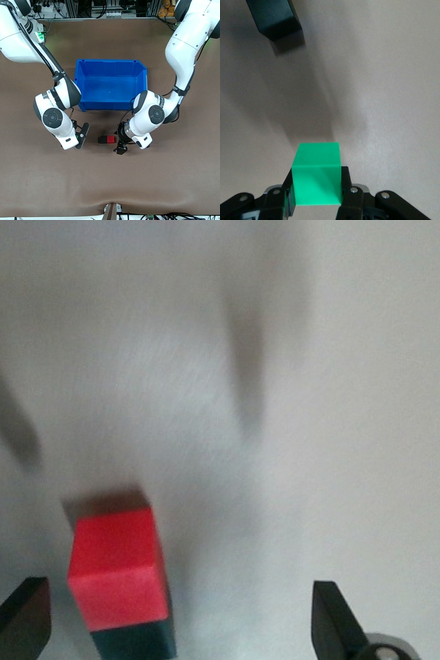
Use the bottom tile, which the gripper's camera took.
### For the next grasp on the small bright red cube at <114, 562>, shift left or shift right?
left

